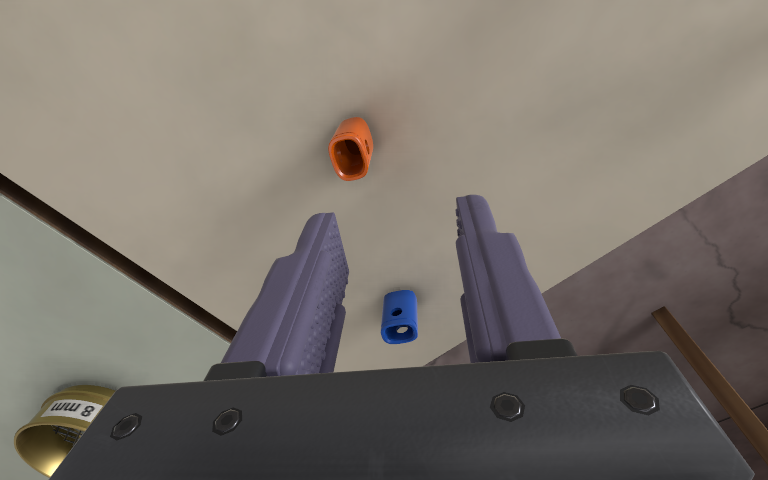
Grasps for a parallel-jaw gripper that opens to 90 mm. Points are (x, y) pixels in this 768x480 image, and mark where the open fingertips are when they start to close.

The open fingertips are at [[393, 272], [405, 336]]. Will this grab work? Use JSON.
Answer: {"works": true}

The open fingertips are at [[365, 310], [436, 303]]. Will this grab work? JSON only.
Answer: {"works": true}

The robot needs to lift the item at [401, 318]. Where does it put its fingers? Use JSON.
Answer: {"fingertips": [[365, 308], [436, 304]]}

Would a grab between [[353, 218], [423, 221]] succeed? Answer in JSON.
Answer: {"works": false, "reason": "misses"}

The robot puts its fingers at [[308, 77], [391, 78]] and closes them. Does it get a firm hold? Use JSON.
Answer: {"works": false, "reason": "misses"}

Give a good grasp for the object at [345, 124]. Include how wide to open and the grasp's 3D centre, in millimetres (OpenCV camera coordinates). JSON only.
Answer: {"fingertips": [[320, 149], [390, 133]], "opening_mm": 41, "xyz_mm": [-16, -56, 225]}

